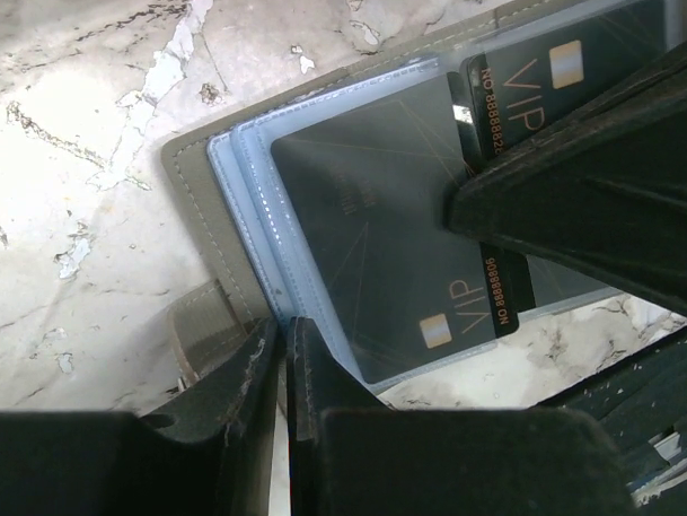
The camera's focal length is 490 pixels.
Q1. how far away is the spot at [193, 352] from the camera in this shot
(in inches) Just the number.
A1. 5.5

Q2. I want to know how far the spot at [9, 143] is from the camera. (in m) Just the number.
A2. 0.118

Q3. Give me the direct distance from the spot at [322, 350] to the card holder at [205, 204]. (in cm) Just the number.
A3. 5.6

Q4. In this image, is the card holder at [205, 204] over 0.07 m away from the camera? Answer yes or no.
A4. yes

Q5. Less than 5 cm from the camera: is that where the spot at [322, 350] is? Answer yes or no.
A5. no

